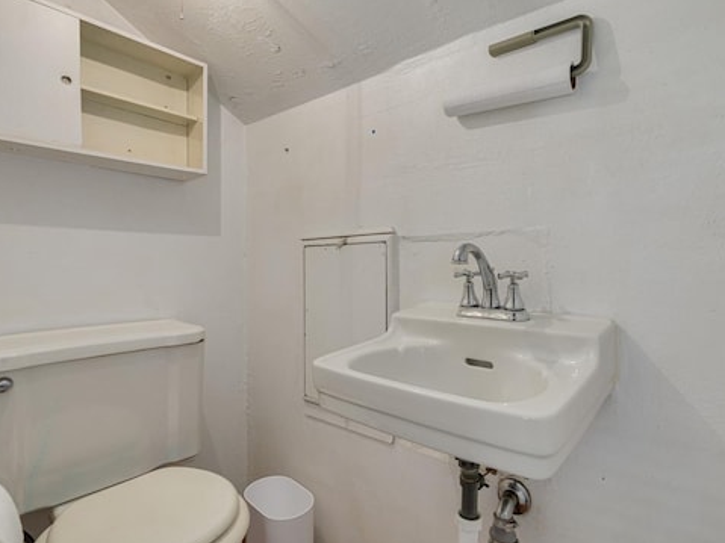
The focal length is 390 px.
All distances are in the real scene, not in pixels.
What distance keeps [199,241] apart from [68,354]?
590mm

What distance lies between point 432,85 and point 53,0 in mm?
1153

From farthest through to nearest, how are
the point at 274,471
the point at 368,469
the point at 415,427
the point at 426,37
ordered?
the point at 274,471
the point at 368,469
the point at 426,37
the point at 415,427

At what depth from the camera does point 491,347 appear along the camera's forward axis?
2.71ft

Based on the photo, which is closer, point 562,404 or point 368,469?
point 562,404

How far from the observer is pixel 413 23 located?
3.23 feet

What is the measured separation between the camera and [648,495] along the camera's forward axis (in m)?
0.72

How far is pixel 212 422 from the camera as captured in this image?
5.15 feet

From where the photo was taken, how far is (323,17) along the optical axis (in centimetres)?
106

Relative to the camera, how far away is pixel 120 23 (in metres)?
1.35

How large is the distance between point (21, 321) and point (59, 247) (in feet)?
0.75

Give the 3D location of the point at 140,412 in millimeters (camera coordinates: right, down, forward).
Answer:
(-617, 395, 1164)

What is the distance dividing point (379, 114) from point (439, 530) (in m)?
1.19

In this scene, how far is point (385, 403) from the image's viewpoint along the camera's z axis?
2.12 ft

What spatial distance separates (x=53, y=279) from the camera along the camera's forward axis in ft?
4.08

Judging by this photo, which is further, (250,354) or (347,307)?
(250,354)

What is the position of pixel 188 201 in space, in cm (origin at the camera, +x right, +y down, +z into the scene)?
(-63, -26, 150)

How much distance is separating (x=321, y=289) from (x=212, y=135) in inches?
30.5

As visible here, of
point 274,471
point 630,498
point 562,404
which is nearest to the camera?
point 562,404

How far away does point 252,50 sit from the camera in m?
1.25

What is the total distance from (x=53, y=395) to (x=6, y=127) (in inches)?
26.1

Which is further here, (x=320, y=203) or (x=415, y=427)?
(x=320, y=203)

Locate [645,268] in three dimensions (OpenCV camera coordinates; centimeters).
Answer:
(57, -1, 72)
